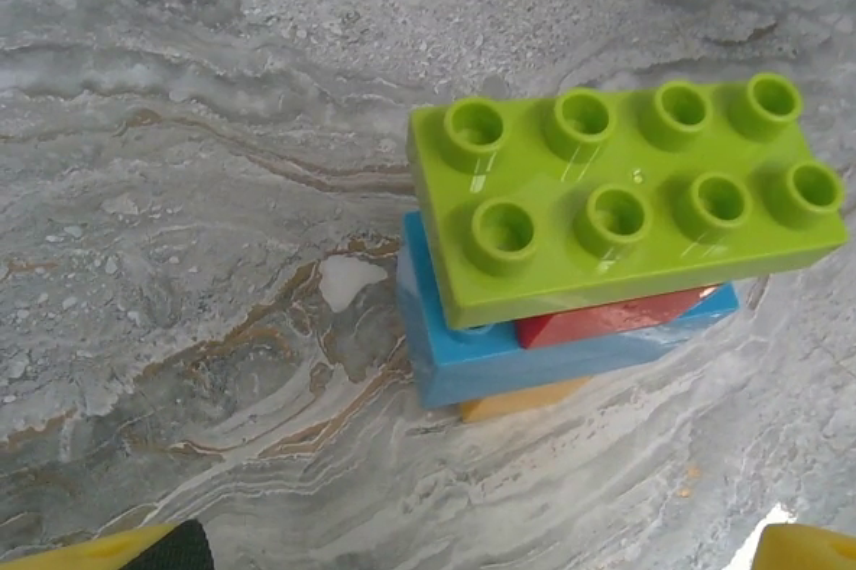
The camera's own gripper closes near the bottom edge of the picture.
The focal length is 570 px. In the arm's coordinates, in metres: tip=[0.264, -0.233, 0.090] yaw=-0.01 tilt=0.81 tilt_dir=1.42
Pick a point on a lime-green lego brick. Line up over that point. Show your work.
Lime-green lego brick: at (583, 197)
Going straight down, the gripper lands at: (442, 554)
Gap right in the image ≈ 0.011 m
Gap up in the image ≈ 0.048 m
Image right, in the arm's axes = (cos(yaw), sin(yaw)) = (cos(-0.01), sin(-0.01)) = (1.000, -0.010)
Image up, in the arm's axes = (-sin(yaw), cos(yaw)) = (0.010, 1.000)
Move = gap right × image right + gap up × image up = 0.011 × (1.000, -0.010) + 0.048 × (0.010, 1.000) = (0.011, 0.048) m
Target = tip + move = (0.264, -0.233) + (0.011, 0.048) = (0.275, -0.185) m
Length of the move = √(0.011² + 0.048²) = 0.049 m
Lined up to begin with (within 0.02 m)? 0.049 ≥ 0.02, so no
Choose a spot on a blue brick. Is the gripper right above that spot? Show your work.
Blue brick: at (460, 363)
Going straight down, the gripper lands at: (442, 554)
Gap right in the image ≈ -0.003 m
Gap up in the image ≈ 0.033 m
Image right, in the arm's axes = (cos(yaw), sin(yaw)) = (cos(-0.01), sin(-0.01)) = (1.000, -0.010)
Image up, in the arm's axes = (-sin(yaw), cos(yaw)) = (0.010, 1.000)
Move = gap right × image right + gap up × image up = -0.003 × (1.000, -0.010) + 0.033 × (0.010, 1.000) = (-0.003, 0.033) m
Target = tip + move = (0.264, -0.233) + (-0.003, 0.033) = (0.261, -0.200) m
Length of the move = √((-0.003)² + 0.033²) = 0.033 m
Lined up (within 0.02 m)? 0.033 ≥ 0.02, so no
